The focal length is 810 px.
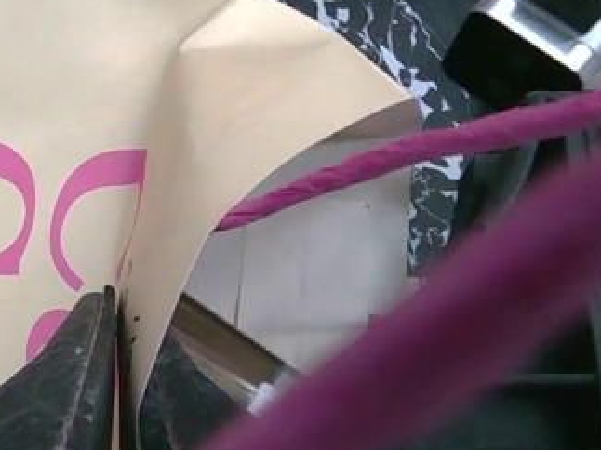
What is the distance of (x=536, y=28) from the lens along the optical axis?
25.7 cm

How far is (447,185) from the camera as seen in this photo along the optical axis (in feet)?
1.26

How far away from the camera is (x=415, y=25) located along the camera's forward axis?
403mm

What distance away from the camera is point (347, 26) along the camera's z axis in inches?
15.35

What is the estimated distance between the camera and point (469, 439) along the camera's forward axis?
0.21 meters

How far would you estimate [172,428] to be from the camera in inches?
3.36

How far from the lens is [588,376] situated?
0.21 meters

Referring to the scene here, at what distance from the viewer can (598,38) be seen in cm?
25.6
